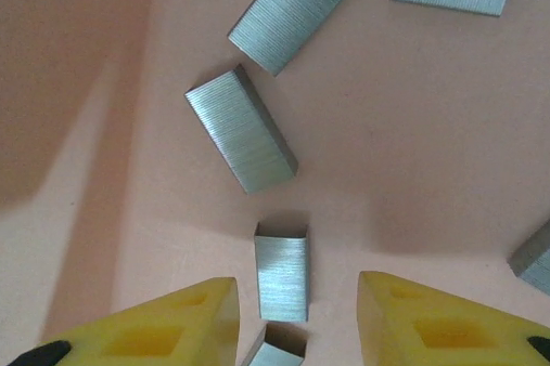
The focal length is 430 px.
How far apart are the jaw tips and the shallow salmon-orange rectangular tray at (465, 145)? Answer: 2 inches.
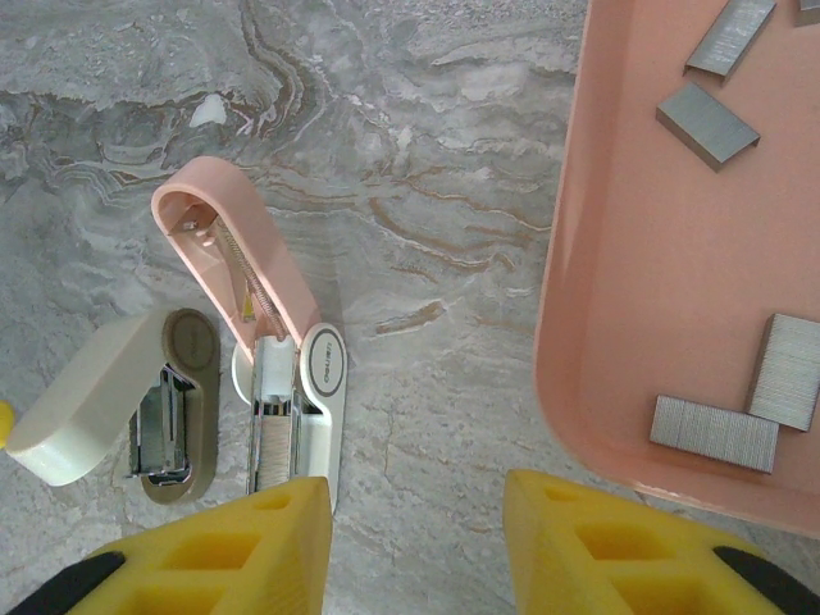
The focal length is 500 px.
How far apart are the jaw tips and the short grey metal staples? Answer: 3 inches.
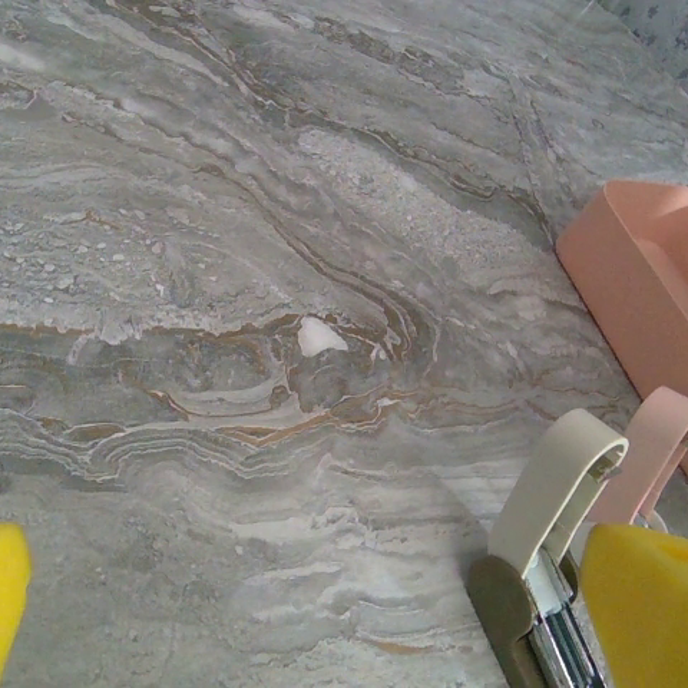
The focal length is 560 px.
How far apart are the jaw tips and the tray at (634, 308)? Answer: 10 inches.
